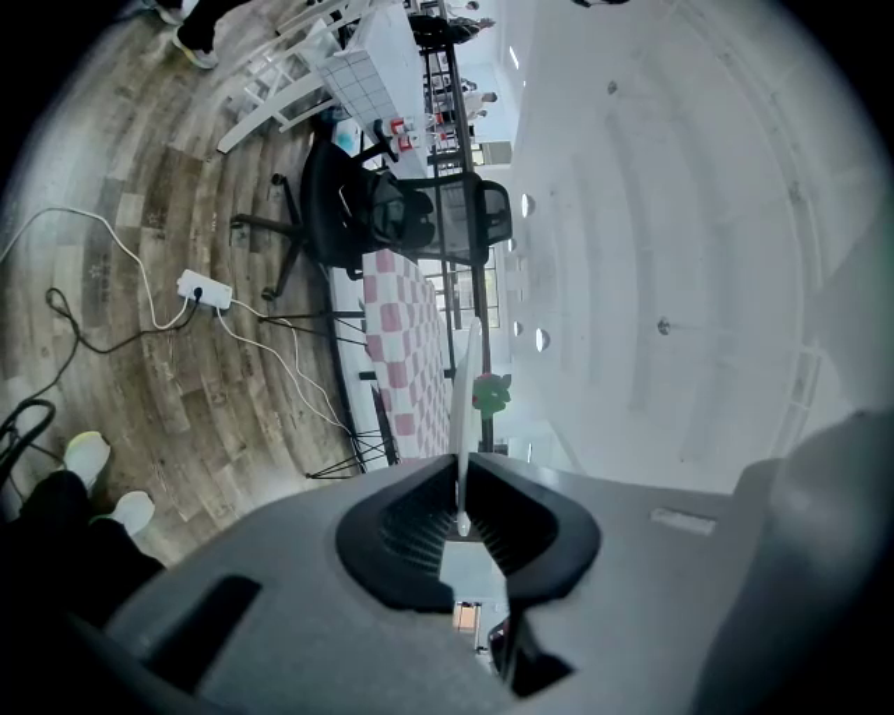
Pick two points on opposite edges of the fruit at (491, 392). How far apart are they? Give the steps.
Actual size ≈ 3.6 cm
Opposite edges: (491, 373), (491, 415)
Size in pixels = 415 - 373 = 42 px
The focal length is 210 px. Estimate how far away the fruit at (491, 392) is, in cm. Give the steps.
Distance = focal length × actual size / size in pixels = 210 × 3.6 / 42 = 18.0 cm
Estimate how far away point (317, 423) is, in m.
1.209
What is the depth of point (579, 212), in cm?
389.7
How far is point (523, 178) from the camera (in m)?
4.579
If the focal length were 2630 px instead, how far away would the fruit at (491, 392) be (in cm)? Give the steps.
Distance = focal length × actual size / size in pixels = 2630 × 3.6 / 42 = 225.4 cm
